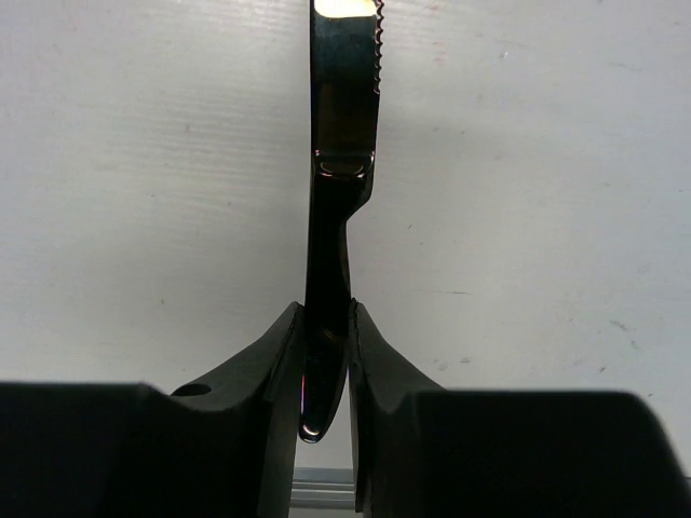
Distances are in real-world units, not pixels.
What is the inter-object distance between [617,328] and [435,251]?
14.1cm

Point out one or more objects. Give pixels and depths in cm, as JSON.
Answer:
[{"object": "knife", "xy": [342, 130], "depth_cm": 11.4}]

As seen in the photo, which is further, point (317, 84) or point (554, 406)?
point (317, 84)

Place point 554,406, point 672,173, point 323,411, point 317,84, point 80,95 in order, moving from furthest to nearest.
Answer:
point 672,173, point 80,95, point 323,411, point 317,84, point 554,406

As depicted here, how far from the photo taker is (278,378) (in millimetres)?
83

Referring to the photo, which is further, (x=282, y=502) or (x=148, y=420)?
(x=282, y=502)

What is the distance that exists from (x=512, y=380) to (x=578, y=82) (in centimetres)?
18.8

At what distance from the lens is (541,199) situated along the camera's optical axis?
0.755 ft

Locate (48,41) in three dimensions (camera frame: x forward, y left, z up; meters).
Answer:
(0.180, 0.128, 0.096)

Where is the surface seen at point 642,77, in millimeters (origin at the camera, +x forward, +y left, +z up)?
(206, -146, 93)

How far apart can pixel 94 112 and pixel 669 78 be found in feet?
0.913

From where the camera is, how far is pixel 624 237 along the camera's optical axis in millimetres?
245

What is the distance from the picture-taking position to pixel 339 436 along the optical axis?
11.82 inches

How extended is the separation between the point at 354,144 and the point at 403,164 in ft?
0.346

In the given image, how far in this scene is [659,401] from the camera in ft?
1.013

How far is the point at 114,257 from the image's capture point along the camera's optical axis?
0.226 meters

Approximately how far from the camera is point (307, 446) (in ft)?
0.994

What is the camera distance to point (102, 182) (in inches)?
8.19
